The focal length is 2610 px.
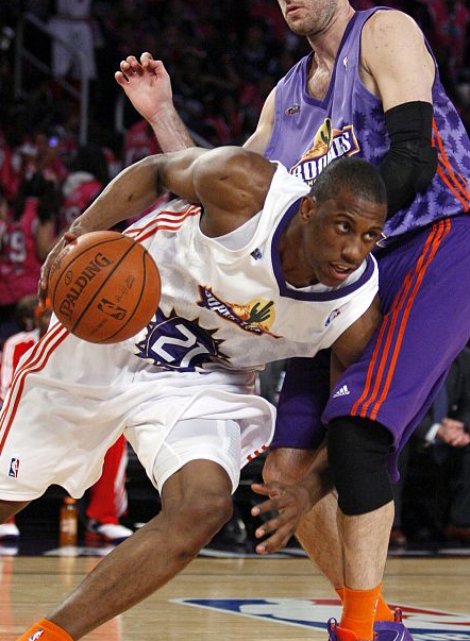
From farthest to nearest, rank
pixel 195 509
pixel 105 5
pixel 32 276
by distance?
pixel 105 5, pixel 32 276, pixel 195 509

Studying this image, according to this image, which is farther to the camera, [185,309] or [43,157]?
[43,157]

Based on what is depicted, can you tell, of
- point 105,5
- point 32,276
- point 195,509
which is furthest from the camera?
point 105,5

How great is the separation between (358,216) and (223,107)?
1940 centimetres

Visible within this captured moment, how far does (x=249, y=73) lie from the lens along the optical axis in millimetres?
27133

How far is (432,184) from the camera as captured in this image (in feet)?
22.8

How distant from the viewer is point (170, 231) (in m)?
6.70

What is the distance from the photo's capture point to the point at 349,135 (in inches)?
277

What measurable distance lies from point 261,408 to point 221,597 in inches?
160

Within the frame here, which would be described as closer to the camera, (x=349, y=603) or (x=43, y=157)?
(x=349, y=603)

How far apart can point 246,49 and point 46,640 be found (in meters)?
21.7

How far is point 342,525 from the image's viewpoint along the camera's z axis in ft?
21.1

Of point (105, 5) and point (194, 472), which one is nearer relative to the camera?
point (194, 472)

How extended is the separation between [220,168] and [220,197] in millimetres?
81

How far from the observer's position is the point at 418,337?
21.3 feet

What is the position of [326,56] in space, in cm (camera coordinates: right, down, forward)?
(26, -74, 733)

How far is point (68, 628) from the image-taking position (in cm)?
608

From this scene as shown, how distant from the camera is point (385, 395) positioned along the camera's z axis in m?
6.33

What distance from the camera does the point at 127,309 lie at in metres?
6.03

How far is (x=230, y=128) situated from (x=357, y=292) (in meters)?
18.9

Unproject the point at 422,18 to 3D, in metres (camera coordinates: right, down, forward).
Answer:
(2.15, -3.46, 29.84)

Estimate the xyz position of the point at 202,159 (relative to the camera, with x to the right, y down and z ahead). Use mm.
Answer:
(-79, -390, 6330)

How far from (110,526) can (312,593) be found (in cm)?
366
